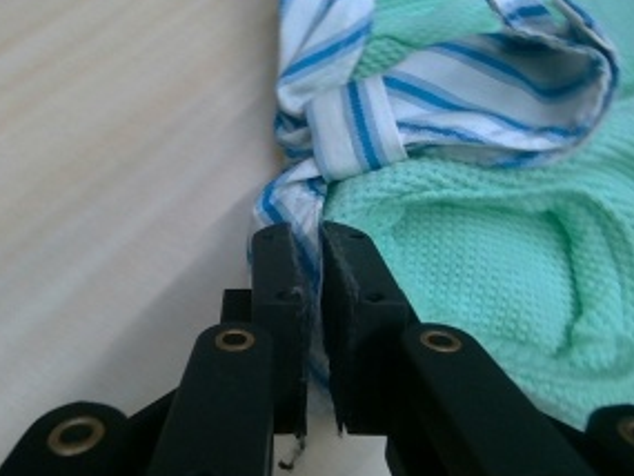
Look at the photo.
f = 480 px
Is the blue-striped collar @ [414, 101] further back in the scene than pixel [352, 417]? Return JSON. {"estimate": true}
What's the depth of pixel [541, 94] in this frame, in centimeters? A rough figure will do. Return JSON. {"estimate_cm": 13}
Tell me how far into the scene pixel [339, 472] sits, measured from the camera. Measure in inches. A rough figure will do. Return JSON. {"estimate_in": 5}
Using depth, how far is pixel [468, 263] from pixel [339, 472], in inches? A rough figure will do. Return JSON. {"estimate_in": 2}
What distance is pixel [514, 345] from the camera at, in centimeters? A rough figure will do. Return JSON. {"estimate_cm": 11}
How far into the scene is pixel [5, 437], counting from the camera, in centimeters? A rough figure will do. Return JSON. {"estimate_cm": 10}
